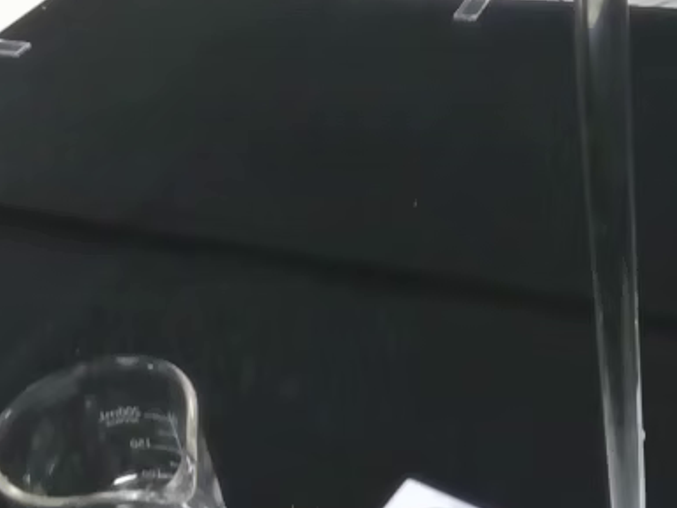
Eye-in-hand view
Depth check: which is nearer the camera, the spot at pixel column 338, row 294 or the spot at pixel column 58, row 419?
the spot at pixel column 58, row 419

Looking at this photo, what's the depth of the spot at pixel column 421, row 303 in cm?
54.3 cm

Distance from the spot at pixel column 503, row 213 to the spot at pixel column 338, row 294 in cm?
10.9 cm

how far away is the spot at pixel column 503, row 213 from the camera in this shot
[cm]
59.7 cm

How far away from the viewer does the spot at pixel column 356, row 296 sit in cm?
55.5 cm

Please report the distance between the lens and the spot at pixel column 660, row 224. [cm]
57.2 cm

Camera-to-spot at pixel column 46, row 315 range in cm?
57.3 cm

